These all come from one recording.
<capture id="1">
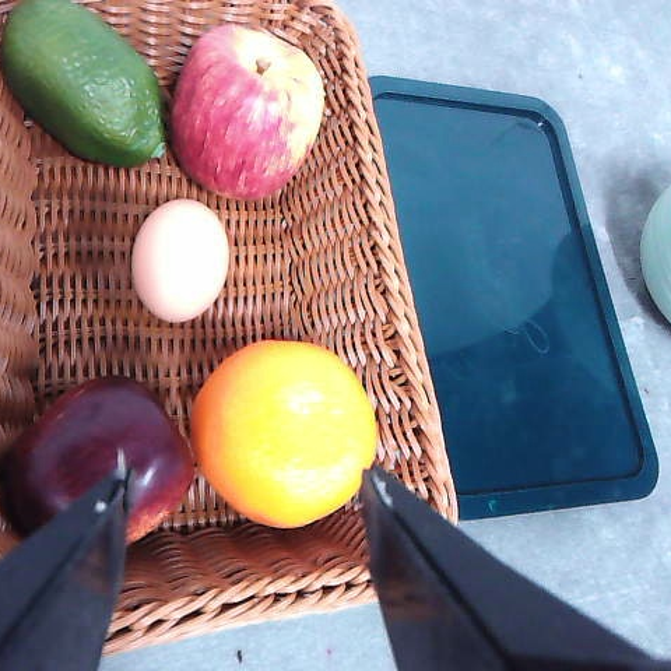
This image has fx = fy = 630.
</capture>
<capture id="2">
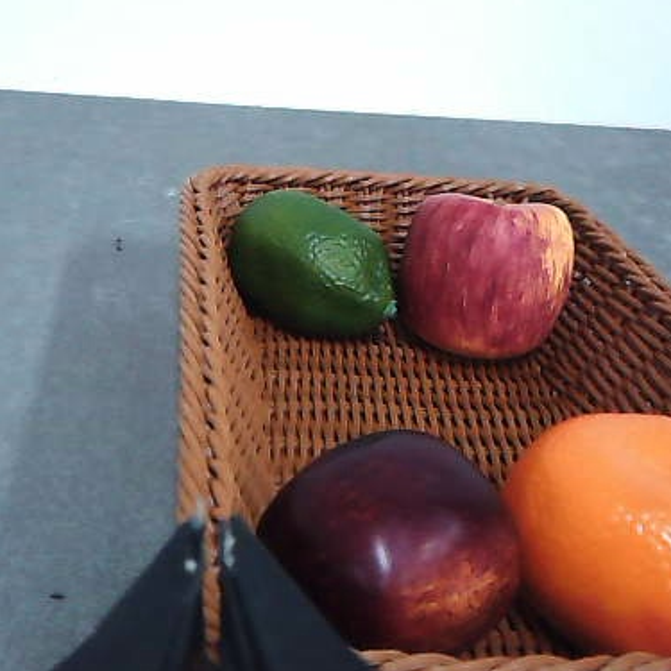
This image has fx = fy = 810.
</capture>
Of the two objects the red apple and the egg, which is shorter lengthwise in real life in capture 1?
The egg.
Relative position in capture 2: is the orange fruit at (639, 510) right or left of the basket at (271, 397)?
Right.
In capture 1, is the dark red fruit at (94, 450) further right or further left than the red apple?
Left.
